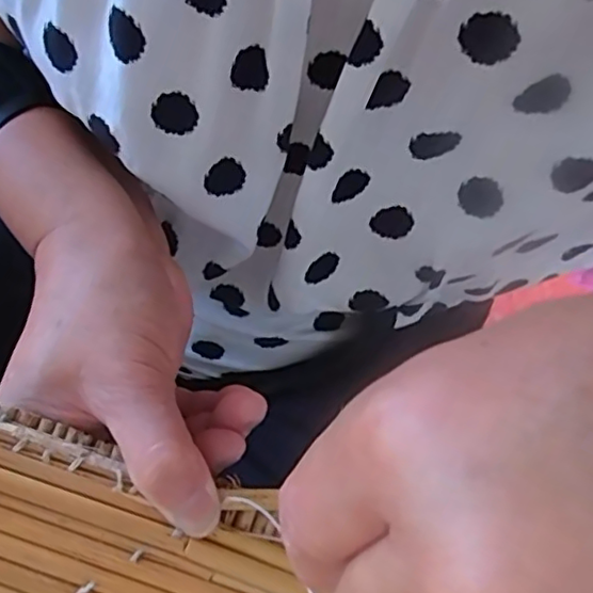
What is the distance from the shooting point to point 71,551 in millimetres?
184

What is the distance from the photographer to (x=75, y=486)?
18.9 centimetres

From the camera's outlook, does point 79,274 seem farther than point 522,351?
Yes

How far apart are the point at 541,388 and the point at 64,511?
0.146 metres

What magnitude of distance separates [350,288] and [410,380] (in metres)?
0.195

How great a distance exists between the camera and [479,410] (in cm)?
10.0

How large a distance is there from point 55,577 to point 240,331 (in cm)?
18.2

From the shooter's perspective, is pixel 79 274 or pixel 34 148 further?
pixel 34 148

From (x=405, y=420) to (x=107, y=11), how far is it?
0.165 meters

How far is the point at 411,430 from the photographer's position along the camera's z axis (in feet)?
0.334

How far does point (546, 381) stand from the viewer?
10.2 centimetres

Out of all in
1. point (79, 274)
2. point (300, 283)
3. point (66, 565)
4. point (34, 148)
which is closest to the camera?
point (66, 565)

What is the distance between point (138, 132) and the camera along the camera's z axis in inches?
8.75

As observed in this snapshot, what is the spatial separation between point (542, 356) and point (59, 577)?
152mm

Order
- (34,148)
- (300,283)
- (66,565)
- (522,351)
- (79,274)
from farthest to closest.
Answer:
(300,283)
(34,148)
(79,274)
(66,565)
(522,351)

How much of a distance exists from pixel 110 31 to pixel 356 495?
0.163 m

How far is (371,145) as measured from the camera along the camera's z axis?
24.7 cm

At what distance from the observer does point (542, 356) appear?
0.105 metres

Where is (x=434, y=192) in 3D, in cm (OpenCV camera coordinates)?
(5.0, -4.0, 26.4)

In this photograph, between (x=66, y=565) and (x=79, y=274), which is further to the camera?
(x=79, y=274)

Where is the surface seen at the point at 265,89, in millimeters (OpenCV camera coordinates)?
(-12, -69, 216)

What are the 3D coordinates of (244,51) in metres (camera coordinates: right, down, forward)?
(-0.018, -0.079, 0.208)

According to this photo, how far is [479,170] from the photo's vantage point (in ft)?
0.832
